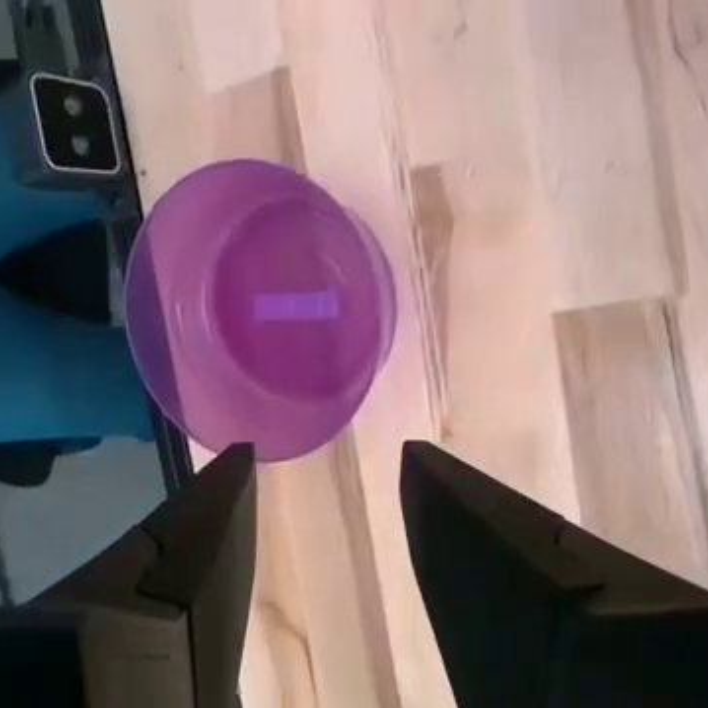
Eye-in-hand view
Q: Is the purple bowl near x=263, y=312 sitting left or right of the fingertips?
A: Left, that's it.
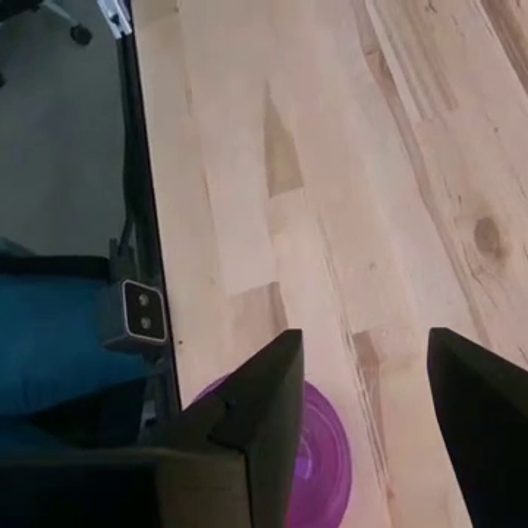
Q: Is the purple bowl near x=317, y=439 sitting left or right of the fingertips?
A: Left, that's it.
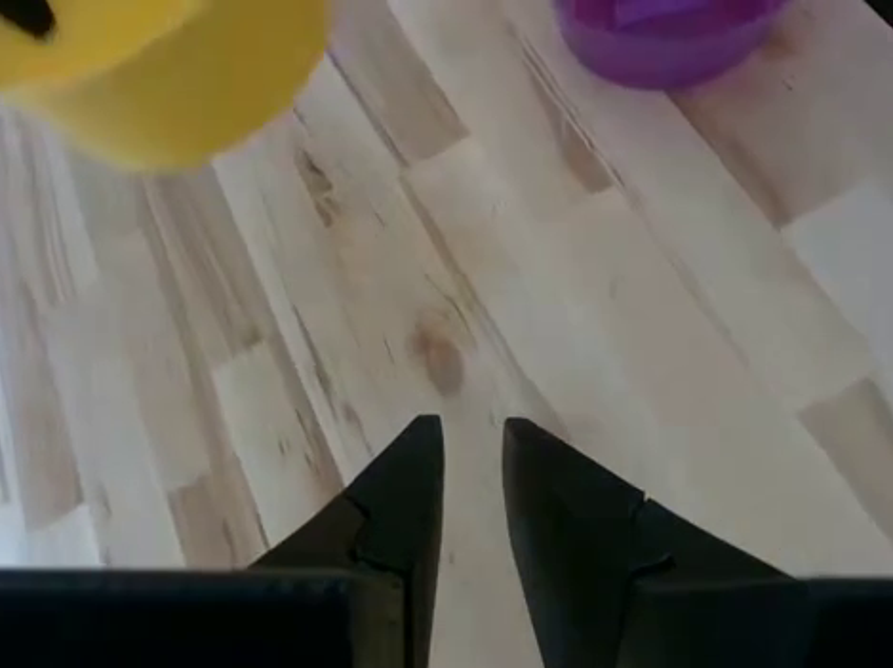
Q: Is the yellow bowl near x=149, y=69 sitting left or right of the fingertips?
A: Left, that's it.
